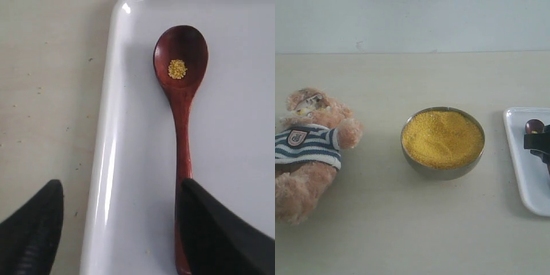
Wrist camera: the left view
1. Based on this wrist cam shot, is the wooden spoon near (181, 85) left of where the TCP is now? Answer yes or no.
No.
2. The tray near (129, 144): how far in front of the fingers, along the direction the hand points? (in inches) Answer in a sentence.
Only counting the approach direction, the tray near (129, 144) is forward of the fingertip plane by 3.9 in.
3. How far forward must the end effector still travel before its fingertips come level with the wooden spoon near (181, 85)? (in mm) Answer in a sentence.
Along where the gripper points, the separation between its tips and the wooden spoon near (181, 85) is 112 mm.
